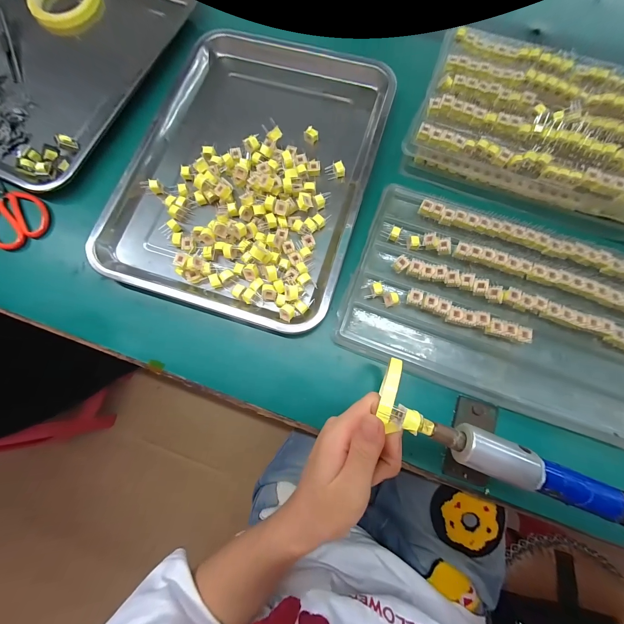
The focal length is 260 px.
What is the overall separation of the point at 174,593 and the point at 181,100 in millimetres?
578

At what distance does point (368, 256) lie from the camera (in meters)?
0.309

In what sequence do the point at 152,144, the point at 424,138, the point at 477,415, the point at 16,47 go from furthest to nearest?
the point at 16,47 > the point at 152,144 > the point at 424,138 > the point at 477,415

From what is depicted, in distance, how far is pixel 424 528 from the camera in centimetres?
36.8

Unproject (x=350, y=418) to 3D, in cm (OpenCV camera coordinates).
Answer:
(2.9, 8.0, 19.8)

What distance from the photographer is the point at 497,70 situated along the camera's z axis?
31.8 centimetres

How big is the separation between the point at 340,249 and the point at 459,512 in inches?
15.03

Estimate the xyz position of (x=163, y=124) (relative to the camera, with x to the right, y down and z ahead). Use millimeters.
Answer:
(-199, -252, 355)

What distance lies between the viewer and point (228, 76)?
387 mm

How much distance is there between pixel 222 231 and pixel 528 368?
369mm

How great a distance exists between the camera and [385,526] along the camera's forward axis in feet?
1.271

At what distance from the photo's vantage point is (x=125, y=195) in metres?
0.328

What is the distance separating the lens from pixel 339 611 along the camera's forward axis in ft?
0.800

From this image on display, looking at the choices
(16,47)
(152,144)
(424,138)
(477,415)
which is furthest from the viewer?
(16,47)

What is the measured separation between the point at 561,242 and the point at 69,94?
66.8 centimetres

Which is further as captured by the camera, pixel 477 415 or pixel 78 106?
pixel 78 106

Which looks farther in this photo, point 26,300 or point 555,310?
point 26,300

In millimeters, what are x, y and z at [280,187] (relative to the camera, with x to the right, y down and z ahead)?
(-38, -152, 322)

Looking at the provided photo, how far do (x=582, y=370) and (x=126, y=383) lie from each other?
123.0 centimetres

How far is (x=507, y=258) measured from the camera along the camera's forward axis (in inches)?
11.55

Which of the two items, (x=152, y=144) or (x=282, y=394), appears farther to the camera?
(x=152, y=144)

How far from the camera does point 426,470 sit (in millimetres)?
275

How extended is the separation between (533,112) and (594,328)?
0.262 metres
